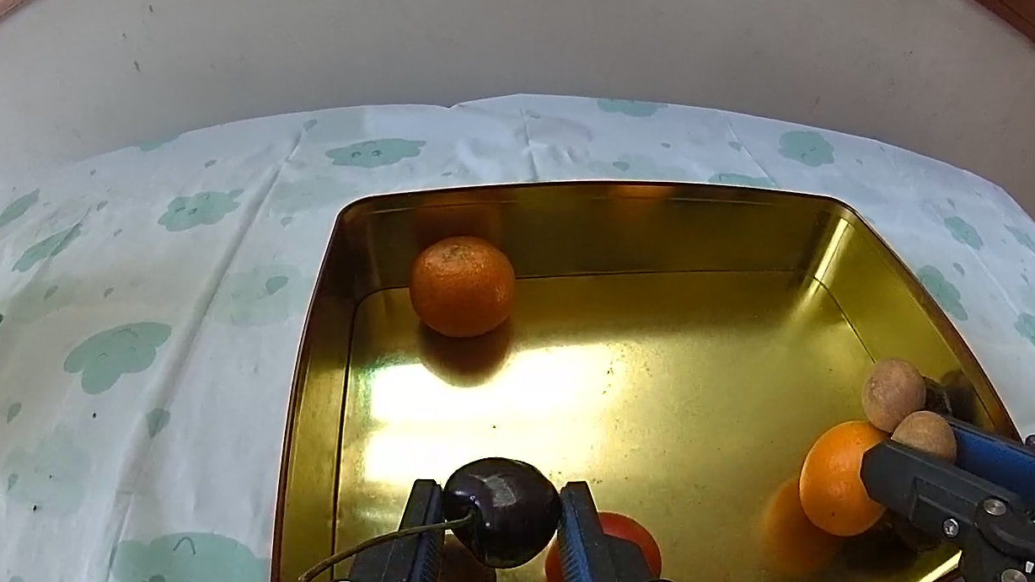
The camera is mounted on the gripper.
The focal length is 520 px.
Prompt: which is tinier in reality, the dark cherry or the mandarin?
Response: The dark cherry.

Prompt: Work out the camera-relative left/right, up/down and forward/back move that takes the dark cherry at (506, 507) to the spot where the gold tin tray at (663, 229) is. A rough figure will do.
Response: 3 in to the right, 4 in up, 4 in forward.

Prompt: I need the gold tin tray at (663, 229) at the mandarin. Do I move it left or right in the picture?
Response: Left.

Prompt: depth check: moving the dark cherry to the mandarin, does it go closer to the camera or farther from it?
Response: Farther.

